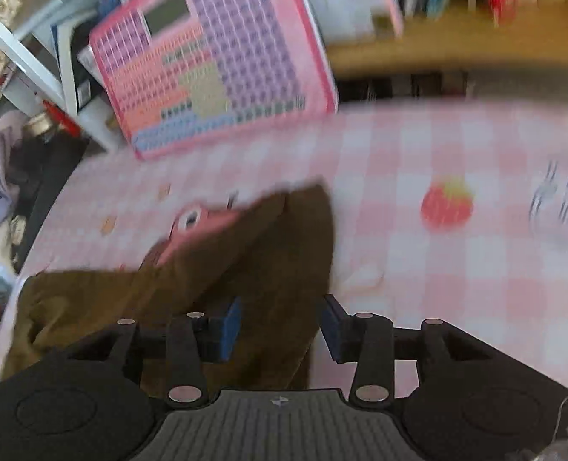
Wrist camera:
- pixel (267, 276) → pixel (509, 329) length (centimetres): 15.8
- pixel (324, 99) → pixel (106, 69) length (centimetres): 31.4
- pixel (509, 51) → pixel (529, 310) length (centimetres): 20.9
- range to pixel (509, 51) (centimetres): 18.6
